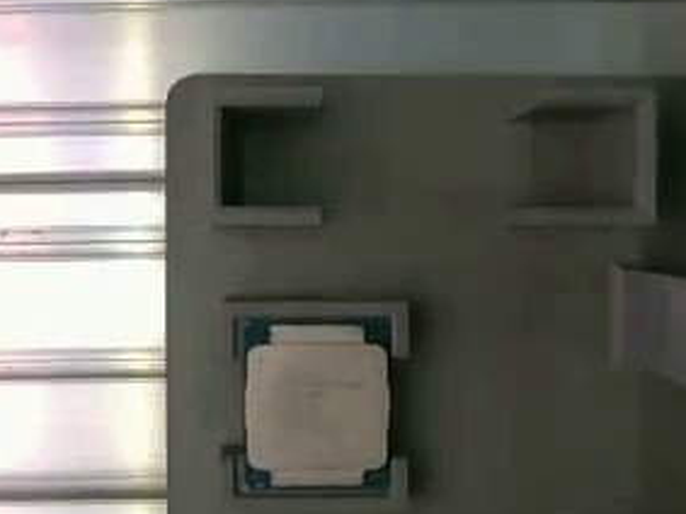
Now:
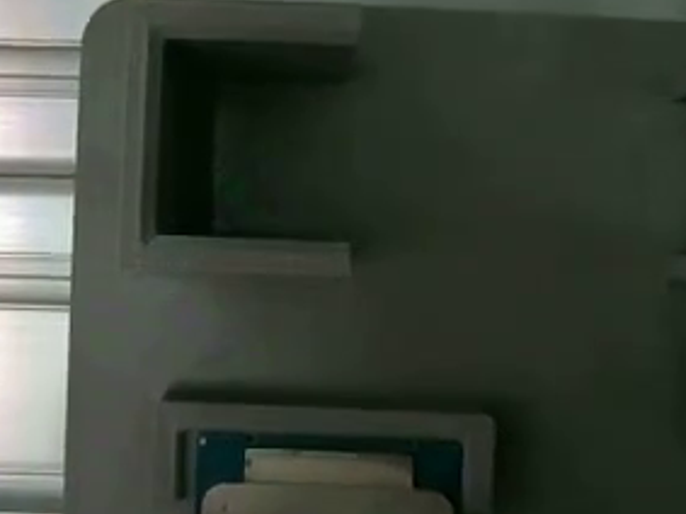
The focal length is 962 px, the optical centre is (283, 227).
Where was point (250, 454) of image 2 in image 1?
[273, 329]
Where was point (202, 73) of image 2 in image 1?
[238, 120]
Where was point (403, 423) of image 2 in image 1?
[356, 308]
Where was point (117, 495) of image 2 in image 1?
[196, 361]
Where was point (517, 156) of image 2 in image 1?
[416, 155]
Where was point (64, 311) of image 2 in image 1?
[159, 256]
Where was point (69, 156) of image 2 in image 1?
[158, 168]
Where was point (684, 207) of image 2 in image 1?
[514, 180]
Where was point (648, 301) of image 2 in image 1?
[496, 235]
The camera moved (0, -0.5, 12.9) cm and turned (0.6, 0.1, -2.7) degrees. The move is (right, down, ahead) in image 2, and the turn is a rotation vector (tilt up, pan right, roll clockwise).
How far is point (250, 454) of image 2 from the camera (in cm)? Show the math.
Same point in image 1: (273, 329)
Lens distortion: small
Without the rotation = (273, 329) rotated by (-0.6, -0.1, 2.7) degrees = (266, 339)
Shift in y = 339 − 454 = -115 px
Pixels from centre = 339 − 227 = 112 px
Depth = (focal length × move down − pixels from centre × move ahead) ÷ shift = (962 × (-0.5) − 112 × 12.9) ÷ (-115) = (-481 − 1444.8) ÷ (-115) = -1925.8 ÷ (-115) = 16.7 cm
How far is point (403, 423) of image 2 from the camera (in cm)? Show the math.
Same point in image 1: (356, 308)
Lens distortion: small
Without the rotation = (356, 308) rotated by (-0.6, -0.1, 2.7) degrees = (350, 321)
Shift in y = 321 − 423 = -102 px
Pixels from centre = 321 − 227 = 94 px
Depth = (focal length × move down − pixels from centre × move ahead) ÷ shift = (962 × (-0.5) − 94 × 12.9) ÷ (-102) = (-481 − 1212.6) ÷ (-102) = -1693.6 ÷ (-102) = 16.6 cm
